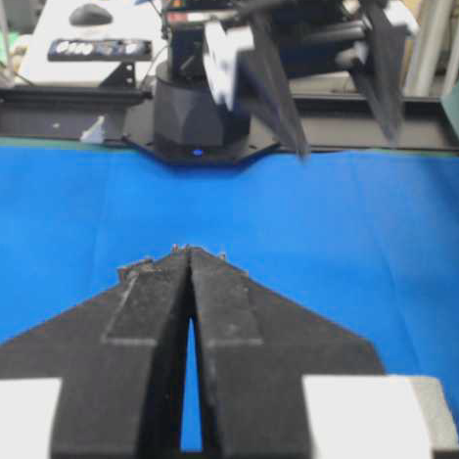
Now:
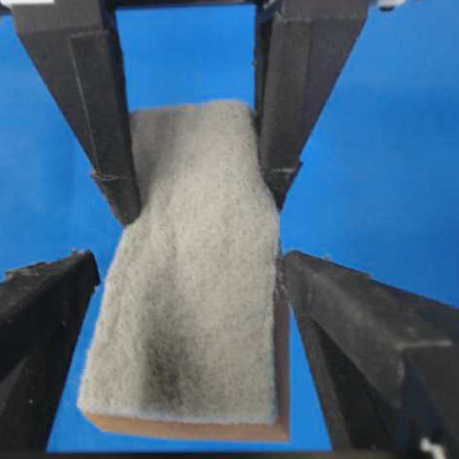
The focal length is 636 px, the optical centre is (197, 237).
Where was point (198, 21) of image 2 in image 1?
[184, 207]
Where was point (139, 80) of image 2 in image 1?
[139, 236]
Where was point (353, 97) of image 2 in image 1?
[285, 260]
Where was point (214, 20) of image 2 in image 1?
[195, 207]
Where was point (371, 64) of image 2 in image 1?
[299, 242]
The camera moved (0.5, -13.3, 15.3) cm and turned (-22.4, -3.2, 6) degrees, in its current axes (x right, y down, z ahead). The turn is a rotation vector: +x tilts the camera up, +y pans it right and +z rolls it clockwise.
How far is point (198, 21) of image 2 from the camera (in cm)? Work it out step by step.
Match in image 1: (184, 207)
Lens distortion: small
Without the rotation = (184, 207) rotated by (22.4, 3.2, -6) degrees = (203, -61)
Parallax in y = -61 - 21 = -82 px
Pixels from centre = -61 - 237 = -298 px
Depth = (focal length × move down - pixels from centre × move ahead) / parallax = (636 × (-13.3) - (-298) × 15.3) / (-82) = (-8458.8 - (-4559.4)) / (-82) = -3899.4 / (-82) = 47.6 cm
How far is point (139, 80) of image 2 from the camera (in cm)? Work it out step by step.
Match in image 1: (139, 236)
Lens distortion: small
Without the rotation = (139, 236) rotated by (22.4, 3.2, -6) degrees = (158, -20)
Parallax in y = -20 - 80 = -100 px
Pixels from centre = -20 - 237 = -257 px
Depth = (focal length × move down - pixels from centre × move ahead) / parallax = (636 × (-13.3) - (-257) × 15.3) / (-100) = (-8458.8 - (-3932.1)) / (-100) = -4526.7 / (-100) = 45.3 cm
